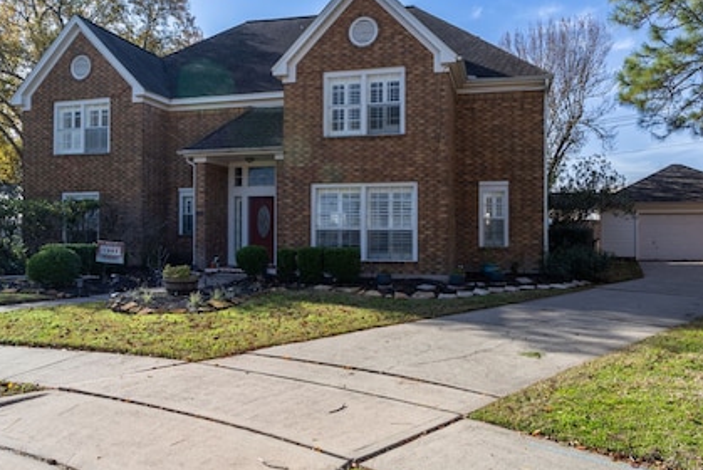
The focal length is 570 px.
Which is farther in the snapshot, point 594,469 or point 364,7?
point 364,7

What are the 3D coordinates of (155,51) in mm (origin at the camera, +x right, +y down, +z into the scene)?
(-10055, -9533, 30039)

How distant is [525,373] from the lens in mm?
6072

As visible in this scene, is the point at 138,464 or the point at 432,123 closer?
the point at 138,464

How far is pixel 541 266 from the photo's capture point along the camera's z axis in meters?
15.1

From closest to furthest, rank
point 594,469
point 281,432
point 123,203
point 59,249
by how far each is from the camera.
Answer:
point 594,469 → point 281,432 → point 59,249 → point 123,203

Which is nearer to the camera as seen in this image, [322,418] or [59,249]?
[322,418]

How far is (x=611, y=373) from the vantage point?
229 inches

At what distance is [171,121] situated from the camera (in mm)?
18632

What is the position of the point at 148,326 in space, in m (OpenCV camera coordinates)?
(-3.04, 1.36, 9.10)

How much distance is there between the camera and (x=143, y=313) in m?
10.3

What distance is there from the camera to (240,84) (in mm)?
18158

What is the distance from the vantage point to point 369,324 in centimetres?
901

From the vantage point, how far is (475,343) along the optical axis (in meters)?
7.58

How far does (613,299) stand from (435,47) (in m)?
7.02

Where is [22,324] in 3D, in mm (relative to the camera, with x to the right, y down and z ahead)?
(-4993, 1345, 9387)

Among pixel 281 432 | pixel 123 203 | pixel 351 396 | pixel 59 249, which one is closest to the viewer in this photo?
pixel 281 432

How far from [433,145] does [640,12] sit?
6.46 metres

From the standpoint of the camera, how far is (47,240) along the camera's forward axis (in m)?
17.4

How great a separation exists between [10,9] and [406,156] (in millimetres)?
22672

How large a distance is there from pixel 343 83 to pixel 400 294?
18.9 ft

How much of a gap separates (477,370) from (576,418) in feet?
5.92

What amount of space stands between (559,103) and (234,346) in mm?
19990
